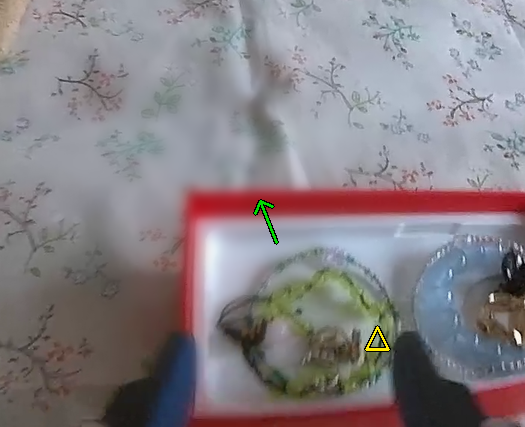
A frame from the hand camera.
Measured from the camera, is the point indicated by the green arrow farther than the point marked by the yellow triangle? Yes
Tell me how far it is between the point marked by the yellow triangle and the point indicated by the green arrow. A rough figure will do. approx 72 mm
